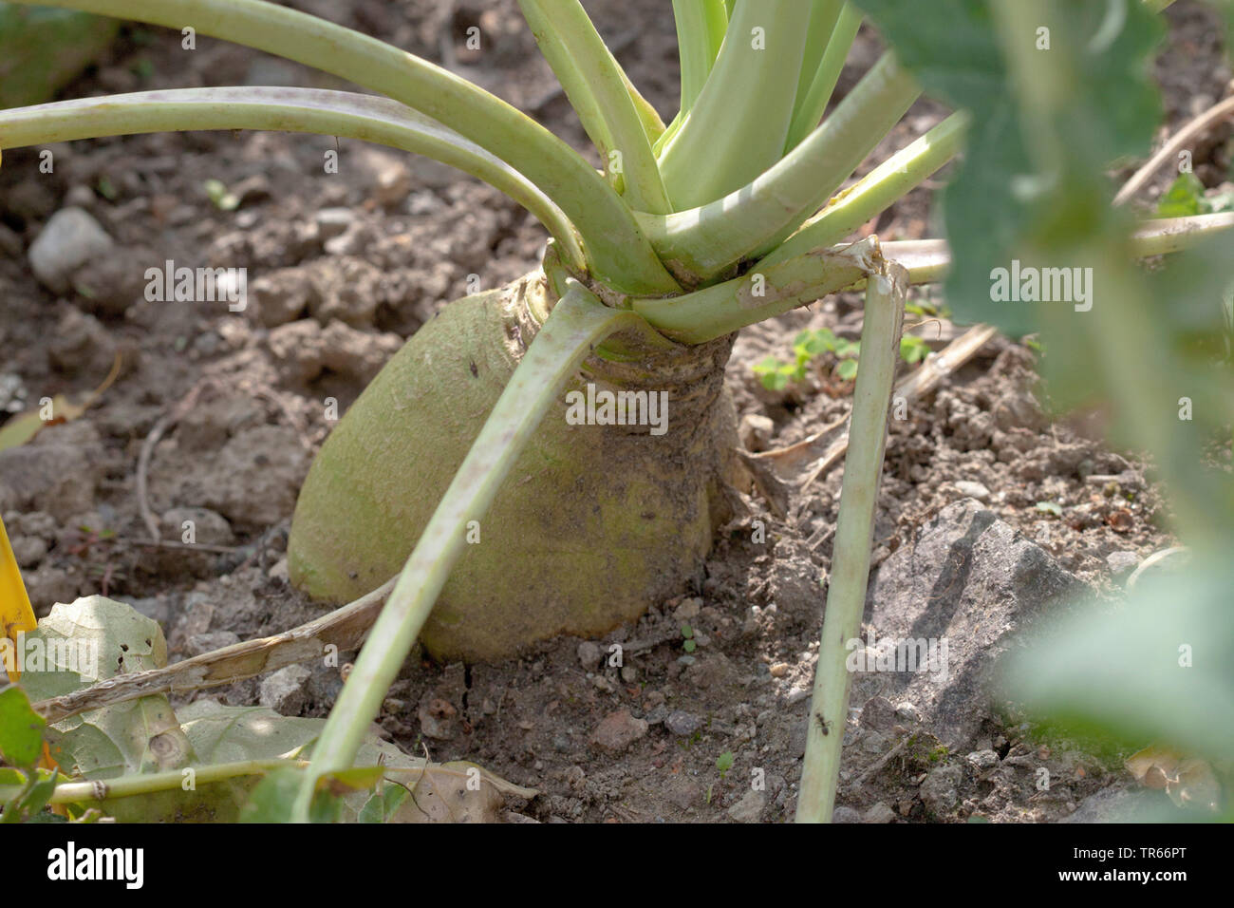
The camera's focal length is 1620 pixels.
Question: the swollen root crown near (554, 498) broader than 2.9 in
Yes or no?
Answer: yes

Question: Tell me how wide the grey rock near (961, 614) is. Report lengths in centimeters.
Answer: About 5.8 cm.

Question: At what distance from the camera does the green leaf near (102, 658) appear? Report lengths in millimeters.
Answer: The depth is 413 mm.

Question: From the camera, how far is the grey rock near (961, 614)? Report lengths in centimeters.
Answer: 43.2 cm, roughly.

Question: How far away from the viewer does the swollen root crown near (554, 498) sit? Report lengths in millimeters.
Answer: 443 mm.

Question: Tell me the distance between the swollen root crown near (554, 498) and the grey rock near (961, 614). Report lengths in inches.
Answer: It's about 4.5 in.

